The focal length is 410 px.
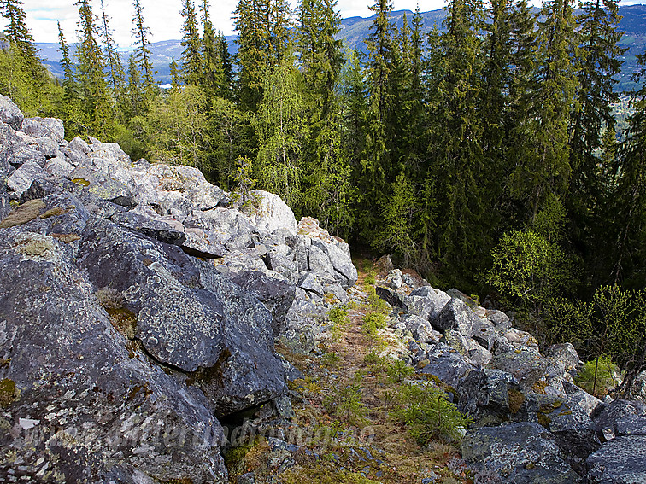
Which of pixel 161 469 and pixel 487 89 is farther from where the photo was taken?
pixel 487 89

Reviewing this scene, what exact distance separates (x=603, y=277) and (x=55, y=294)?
25650mm

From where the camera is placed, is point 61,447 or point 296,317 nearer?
point 61,447

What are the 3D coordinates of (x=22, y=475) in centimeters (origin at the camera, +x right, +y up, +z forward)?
(-264, -206, 366)

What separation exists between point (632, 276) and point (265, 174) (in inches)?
820

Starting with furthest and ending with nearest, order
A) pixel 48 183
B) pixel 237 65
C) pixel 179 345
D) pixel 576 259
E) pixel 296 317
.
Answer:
1. pixel 237 65
2. pixel 576 259
3. pixel 296 317
4. pixel 48 183
5. pixel 179 345

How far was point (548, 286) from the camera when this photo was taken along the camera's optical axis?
69.2 feet

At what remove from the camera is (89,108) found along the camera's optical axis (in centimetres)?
4030

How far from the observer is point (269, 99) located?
25.3 m

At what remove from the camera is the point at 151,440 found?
438cm

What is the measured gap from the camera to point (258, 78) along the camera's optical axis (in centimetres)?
3035

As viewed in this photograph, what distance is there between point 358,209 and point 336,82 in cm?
853

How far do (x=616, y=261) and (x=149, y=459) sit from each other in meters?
24.7

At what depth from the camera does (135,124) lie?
3730 cm

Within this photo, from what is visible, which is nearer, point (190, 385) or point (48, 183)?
point (190, 385)

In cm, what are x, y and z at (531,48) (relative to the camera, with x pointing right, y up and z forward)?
(1186, 1101, 2277)

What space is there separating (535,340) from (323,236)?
11.6 m

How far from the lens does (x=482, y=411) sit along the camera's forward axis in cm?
792

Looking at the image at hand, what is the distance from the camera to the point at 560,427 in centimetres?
676

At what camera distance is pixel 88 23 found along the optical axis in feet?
126

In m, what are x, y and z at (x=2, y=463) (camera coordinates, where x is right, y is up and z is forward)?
(-2.77, -1.92, 3.59)

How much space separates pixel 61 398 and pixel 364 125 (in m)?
25.8

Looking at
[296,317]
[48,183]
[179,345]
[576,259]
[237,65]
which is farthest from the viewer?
[237,65]
